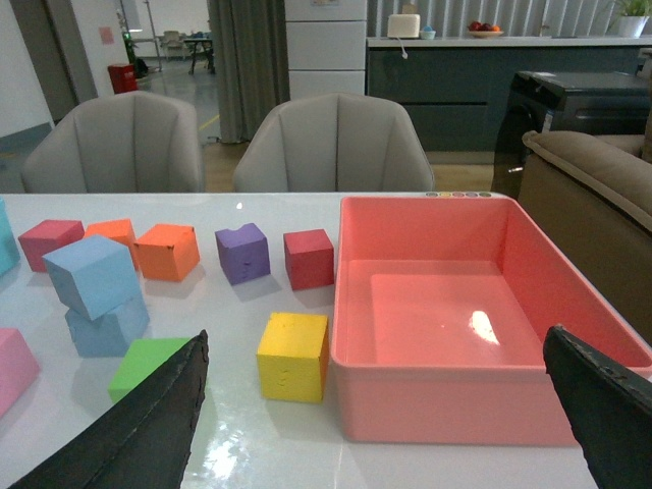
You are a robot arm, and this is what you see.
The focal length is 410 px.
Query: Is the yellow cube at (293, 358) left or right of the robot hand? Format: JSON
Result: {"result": "left"}
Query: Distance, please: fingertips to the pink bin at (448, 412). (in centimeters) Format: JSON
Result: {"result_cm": 27.4}
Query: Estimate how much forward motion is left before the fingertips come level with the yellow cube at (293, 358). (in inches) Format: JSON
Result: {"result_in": 7.7}
